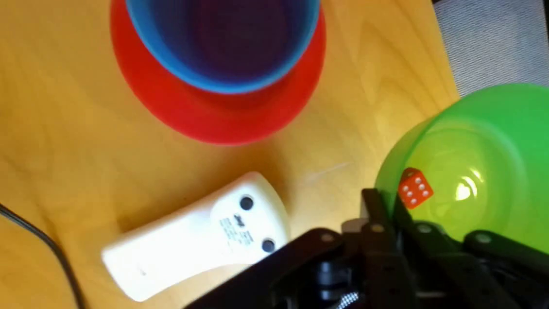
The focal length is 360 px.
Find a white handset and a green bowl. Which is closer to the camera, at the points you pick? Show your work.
White handset: at (209, 237), depth ≈ 24.8 cm
Green bowl: at (548, 160), depth ≈ 19.1 cm
Comparison: 19.1 < 24.8
Closer: green bowl
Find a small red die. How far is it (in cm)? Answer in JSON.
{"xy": [415, 188], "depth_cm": 19.6}
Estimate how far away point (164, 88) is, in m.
0.23
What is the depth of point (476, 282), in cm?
9.1
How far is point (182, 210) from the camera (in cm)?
25.7
